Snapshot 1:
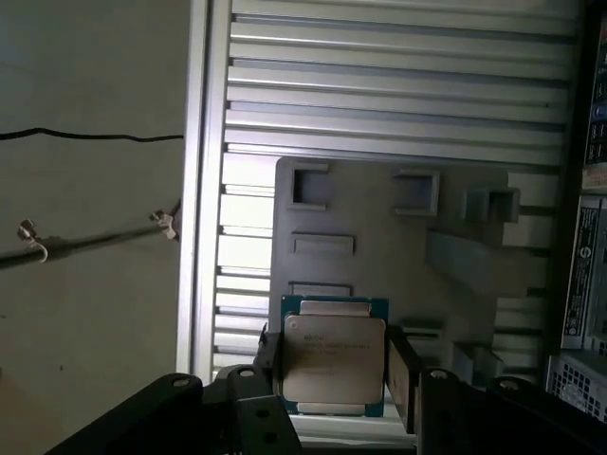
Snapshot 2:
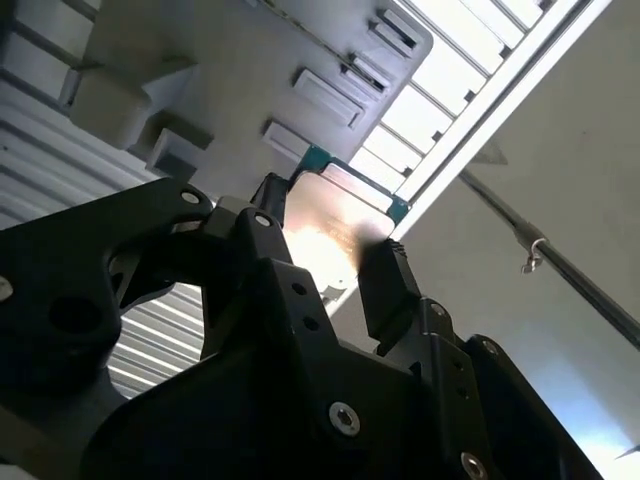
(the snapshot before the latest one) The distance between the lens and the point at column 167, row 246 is 1.205 m.
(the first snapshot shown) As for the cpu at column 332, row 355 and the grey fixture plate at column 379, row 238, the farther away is the grey fixture plate.
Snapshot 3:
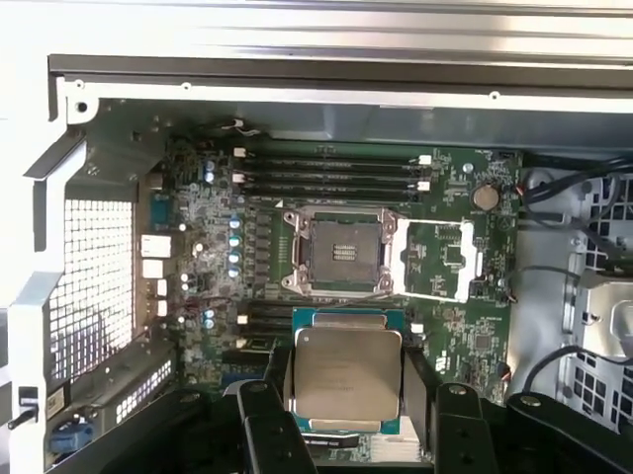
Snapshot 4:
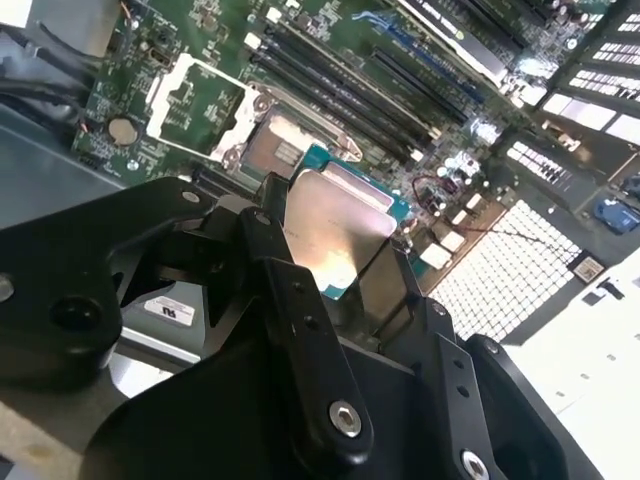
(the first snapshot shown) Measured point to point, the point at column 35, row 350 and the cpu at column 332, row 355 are 1.471 m apart.
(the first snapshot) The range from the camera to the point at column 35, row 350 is 1.252 m.
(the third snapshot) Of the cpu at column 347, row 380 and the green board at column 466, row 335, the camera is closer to the cpu.
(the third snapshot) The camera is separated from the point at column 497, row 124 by 0.250 m.
